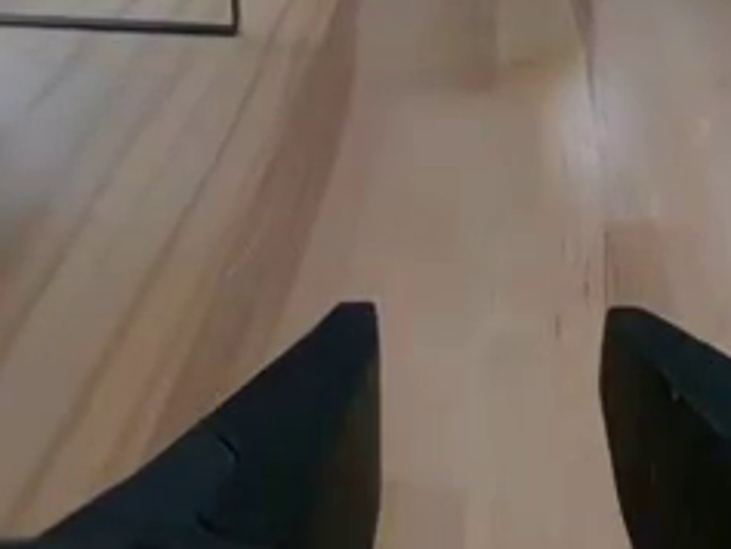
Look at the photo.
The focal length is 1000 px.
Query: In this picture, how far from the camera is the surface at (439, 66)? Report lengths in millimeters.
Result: Estimated at 503 millimeters.
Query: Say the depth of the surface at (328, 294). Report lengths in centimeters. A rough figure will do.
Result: I'd say 35 centimeters.
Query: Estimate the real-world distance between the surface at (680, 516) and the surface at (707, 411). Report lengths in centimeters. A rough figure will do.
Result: Somewhere around 1 centimeter.
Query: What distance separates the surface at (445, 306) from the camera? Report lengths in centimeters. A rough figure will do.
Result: I'd say 35 centimeters.
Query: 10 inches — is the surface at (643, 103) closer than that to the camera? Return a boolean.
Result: false
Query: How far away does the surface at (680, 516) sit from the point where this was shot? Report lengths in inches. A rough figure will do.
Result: 3 inches from the camera.
